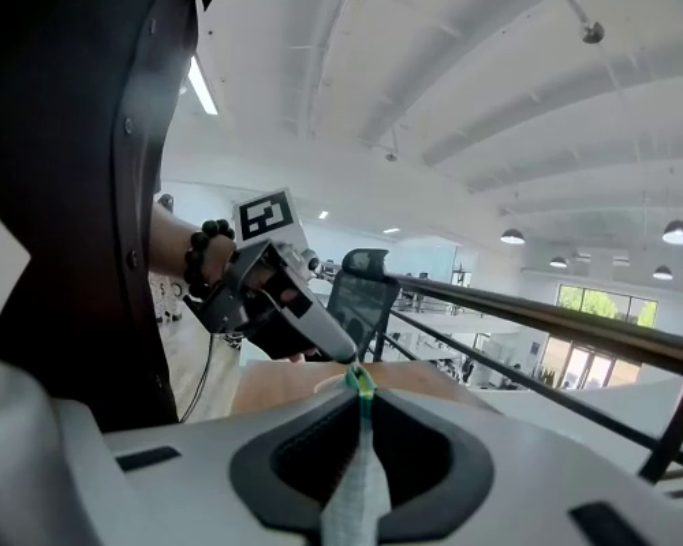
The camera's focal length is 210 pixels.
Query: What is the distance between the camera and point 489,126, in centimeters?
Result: The depth is 256.2 cm.
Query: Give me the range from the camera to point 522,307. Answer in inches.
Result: Roughly 18.9 in from the viewpoint.
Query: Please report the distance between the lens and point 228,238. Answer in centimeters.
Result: Around 23.0 cm.
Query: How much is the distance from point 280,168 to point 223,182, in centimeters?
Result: It comes to 125.4 cm.
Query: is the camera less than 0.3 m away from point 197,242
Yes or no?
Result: yes
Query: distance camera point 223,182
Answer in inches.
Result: Depth: 156.1 in.
